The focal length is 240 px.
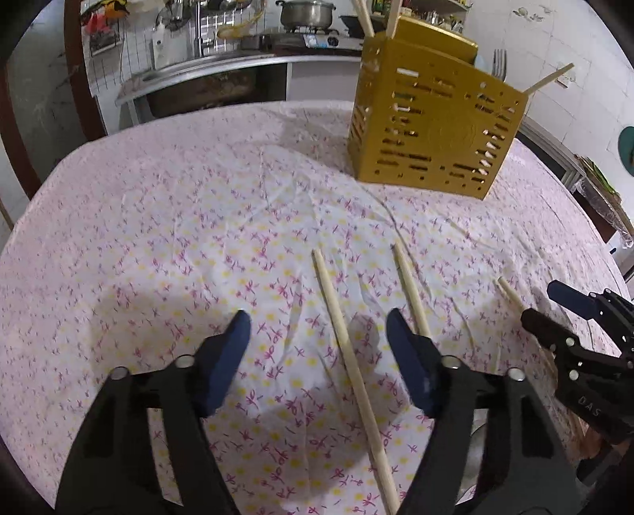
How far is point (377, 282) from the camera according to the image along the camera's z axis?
0.481 ft

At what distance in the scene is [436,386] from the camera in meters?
0.065

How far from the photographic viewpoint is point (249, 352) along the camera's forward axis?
0.115m

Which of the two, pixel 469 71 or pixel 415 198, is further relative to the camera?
pixel 415 198

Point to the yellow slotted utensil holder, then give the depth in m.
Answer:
(436, 131), 0.167 m

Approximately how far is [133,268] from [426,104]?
245 mm

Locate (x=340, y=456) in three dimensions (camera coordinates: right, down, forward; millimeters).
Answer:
(11, 96, 85)

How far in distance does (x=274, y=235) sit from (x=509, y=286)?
0.612 ft

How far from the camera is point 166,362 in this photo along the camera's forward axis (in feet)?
0.340

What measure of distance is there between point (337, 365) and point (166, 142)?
301 millimetres

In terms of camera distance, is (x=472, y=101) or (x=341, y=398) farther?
(x=472, y=101)

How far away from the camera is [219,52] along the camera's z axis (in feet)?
2.648

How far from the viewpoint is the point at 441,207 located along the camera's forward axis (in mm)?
193

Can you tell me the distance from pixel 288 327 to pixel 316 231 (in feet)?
0.229

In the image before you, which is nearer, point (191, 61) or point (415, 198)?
point (415, 198)

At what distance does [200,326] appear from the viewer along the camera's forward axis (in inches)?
4.70

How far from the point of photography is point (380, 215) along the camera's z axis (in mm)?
182

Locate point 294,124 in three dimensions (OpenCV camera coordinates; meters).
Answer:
(-0.027, -0.157, 0.270)
